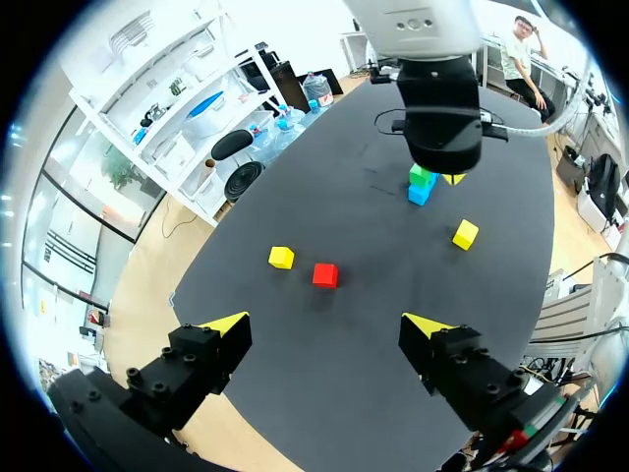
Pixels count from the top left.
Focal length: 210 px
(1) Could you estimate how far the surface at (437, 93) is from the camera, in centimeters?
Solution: about 12 centimeters
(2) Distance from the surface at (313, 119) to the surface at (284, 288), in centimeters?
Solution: about 130 centimeters
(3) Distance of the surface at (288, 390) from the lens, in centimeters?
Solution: about 27 centimeters
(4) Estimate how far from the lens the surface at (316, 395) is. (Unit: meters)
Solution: about 0.25 meters
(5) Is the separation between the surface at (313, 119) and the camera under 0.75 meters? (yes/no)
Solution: no
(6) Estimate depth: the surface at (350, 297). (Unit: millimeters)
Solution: about 308 millimeters
